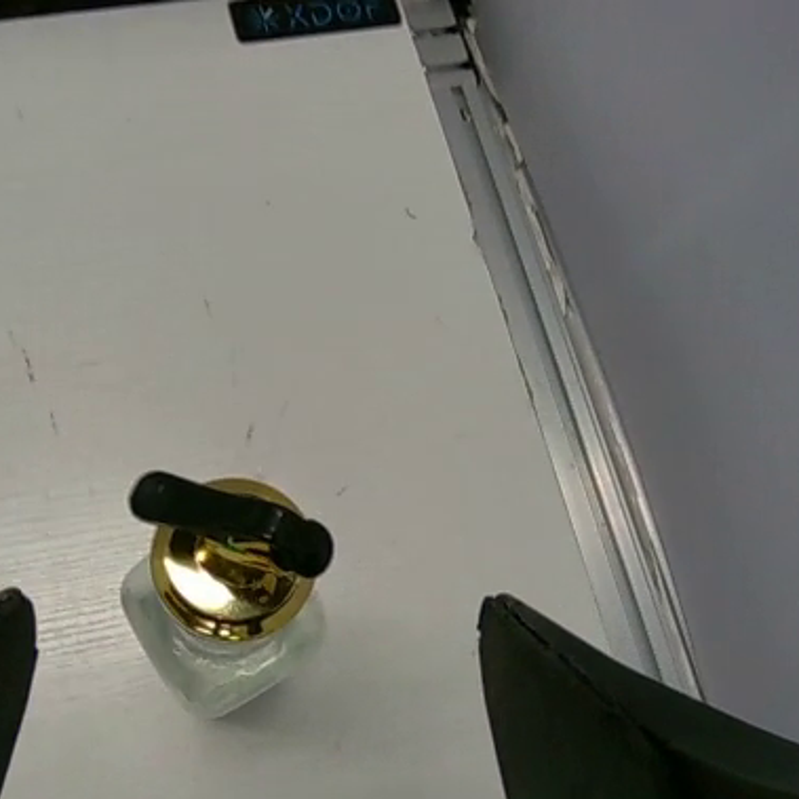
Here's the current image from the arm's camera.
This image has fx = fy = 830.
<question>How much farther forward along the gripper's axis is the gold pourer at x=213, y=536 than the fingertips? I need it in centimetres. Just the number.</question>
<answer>0.7</answer>
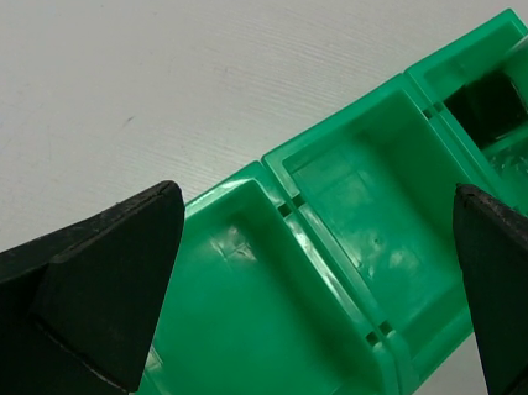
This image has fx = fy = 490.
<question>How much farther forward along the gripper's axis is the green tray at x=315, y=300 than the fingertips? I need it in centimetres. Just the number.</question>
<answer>3.3</answer>
